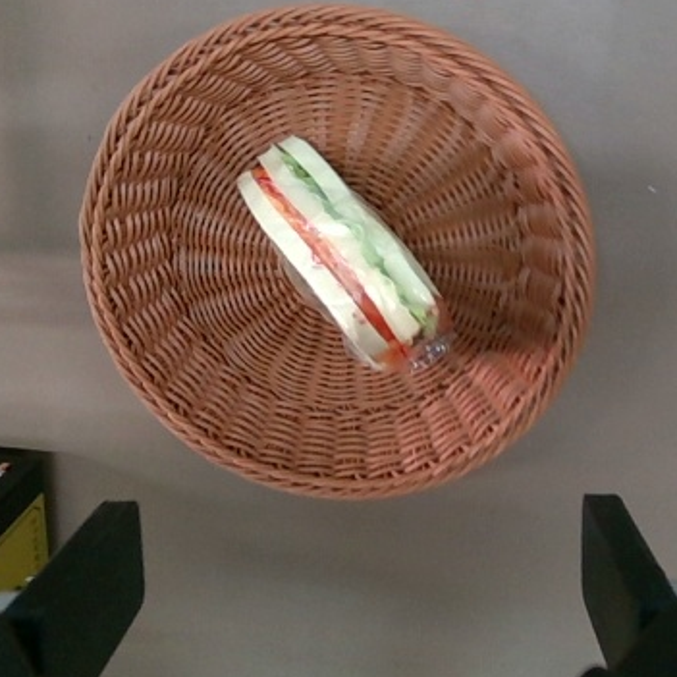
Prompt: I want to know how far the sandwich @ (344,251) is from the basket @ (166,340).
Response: I'd say 16.0 centimeters.

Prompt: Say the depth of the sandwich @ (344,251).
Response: About 38.2 centimeters from the camera.

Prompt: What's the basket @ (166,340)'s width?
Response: That'd be about 29.1 centimeters.

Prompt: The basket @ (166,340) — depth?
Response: That's 47.0 centimeters.

